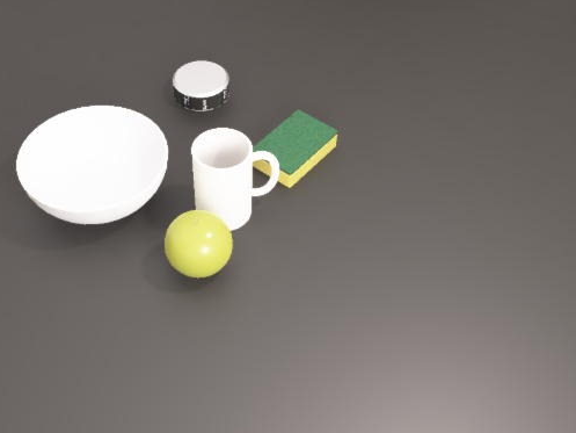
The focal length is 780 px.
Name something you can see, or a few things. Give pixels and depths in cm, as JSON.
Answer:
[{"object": "bowl", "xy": [93, 164], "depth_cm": 107.1}, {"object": "mug", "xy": [227, 183], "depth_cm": 94.4}, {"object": "can", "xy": [201, 86], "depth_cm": 114.6}, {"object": "sponge", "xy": [296, 146], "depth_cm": 107.6}]

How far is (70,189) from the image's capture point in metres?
1.04

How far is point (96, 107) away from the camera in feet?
3.46

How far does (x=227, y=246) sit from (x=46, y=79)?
0.48 meters

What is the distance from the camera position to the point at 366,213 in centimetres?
104.3

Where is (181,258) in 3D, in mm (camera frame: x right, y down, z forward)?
(-126, 49, 911)

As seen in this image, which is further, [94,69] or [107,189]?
[94,69]

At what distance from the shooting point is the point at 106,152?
42.41 inches

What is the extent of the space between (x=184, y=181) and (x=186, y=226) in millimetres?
164

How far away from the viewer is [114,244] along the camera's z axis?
0.99 m

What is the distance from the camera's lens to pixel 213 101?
45.24 inches

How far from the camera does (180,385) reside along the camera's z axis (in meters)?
0.86

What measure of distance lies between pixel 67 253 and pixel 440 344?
0.47 meters

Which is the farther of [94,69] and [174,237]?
[94,69]

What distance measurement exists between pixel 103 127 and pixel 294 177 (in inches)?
10.90

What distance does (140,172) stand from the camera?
1.06m

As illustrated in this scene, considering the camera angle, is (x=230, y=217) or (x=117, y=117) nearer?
(x=230, y=217)

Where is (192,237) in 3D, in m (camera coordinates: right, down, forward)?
(-0.112, 0.025, 0.907)
